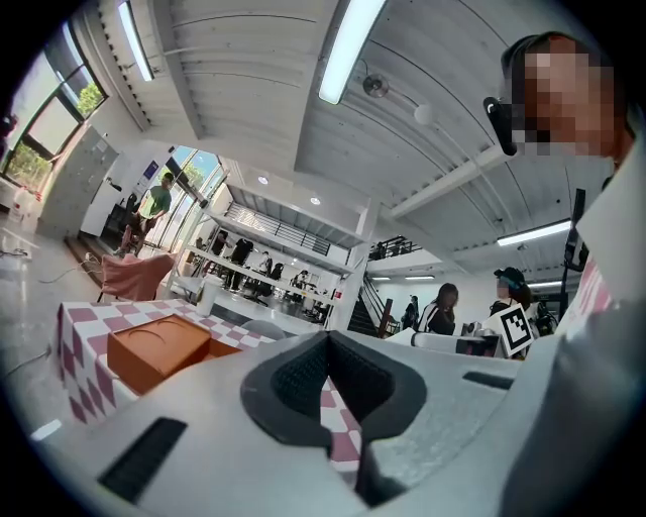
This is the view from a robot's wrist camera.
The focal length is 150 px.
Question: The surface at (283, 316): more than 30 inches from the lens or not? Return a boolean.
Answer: True

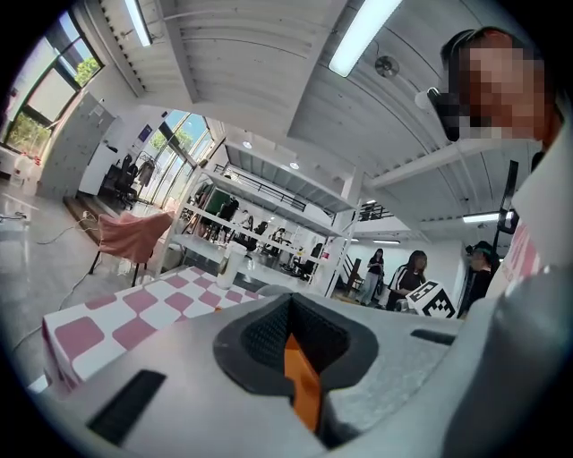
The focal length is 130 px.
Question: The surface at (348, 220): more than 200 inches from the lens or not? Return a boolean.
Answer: False

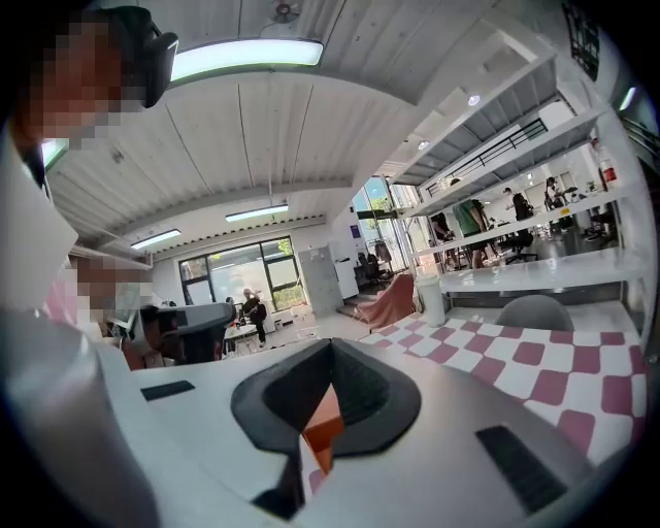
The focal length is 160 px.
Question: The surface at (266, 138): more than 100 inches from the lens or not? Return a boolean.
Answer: False

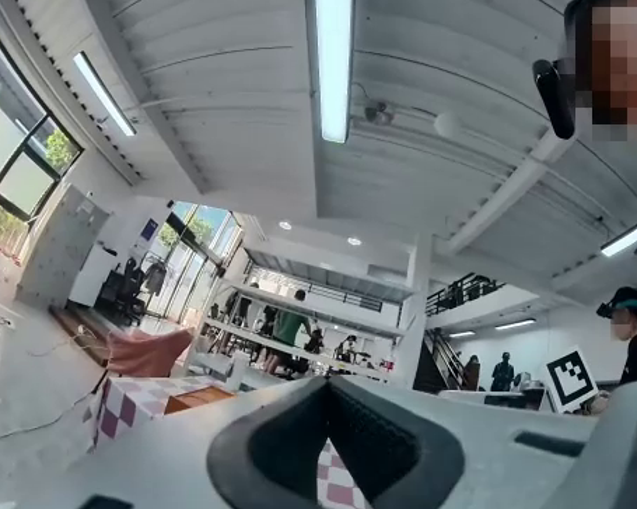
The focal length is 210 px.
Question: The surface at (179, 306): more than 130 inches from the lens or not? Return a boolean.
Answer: True

